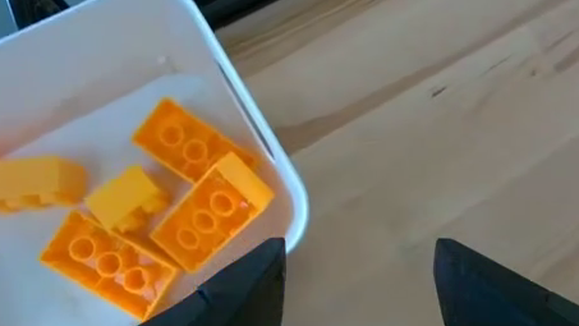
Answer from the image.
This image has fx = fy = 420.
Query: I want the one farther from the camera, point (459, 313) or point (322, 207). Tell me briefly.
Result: Point (322, 207) is further away.
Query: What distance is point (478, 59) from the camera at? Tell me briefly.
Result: Roughly 0.280 m.
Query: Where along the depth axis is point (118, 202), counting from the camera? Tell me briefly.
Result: 0.220 m or so.
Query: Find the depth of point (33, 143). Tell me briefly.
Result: Its depth is about 0.256 m.
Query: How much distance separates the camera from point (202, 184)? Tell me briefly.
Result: Depth: 0.215 m.
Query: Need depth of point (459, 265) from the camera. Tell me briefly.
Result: Point (459, 265) sits about 0.087 m away.
